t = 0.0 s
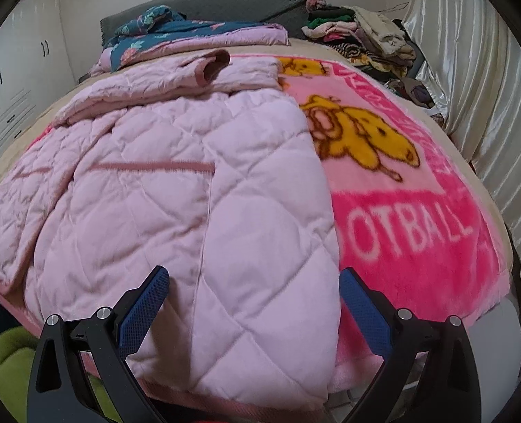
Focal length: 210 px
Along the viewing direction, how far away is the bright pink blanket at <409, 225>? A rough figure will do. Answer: The camera's distance to the bright pink blanket at <409, 225> comes out to 6 inches.
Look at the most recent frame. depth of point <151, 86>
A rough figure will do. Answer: The depth of point <151, 86> is 10 inches.
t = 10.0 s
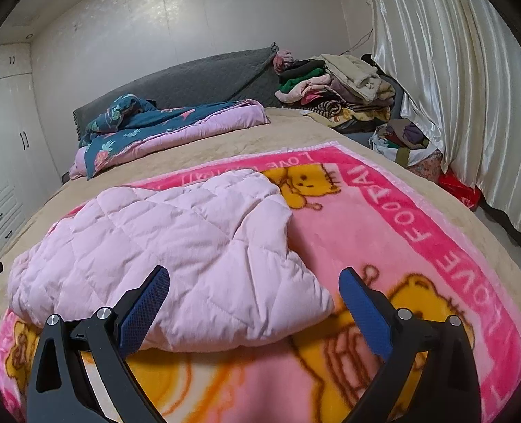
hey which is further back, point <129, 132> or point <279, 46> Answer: Between point <129, 132> and point <279, 46>, the more distant from the lens is point <279, 46>.
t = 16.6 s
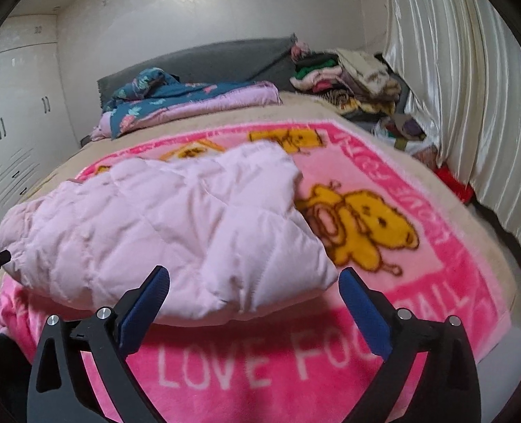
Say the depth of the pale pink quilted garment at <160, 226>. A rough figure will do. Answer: The image puts the pale pink quilted garment at <160, 226> at a depth of 7 inches.
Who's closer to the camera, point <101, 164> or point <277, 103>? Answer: Comparing point <101, 164> with point <277, 103>, the nearer to the camera is point <101, 164>.
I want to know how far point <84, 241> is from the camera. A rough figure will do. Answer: The range from the camera to point <84, 241> is 7 inches.
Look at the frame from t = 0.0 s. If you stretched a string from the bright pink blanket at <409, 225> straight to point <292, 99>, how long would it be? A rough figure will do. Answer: The bright pink blanket at <409, 225> and point <292, 99> are 8 inches apart.
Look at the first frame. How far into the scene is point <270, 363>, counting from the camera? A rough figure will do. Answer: The image puts point <270, 363> at a depth of 4 inches.
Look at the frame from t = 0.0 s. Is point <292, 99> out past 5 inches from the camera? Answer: yes
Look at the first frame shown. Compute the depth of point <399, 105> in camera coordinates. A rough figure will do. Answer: Point <399, 105> lies at roughly 14 inches from the camera.
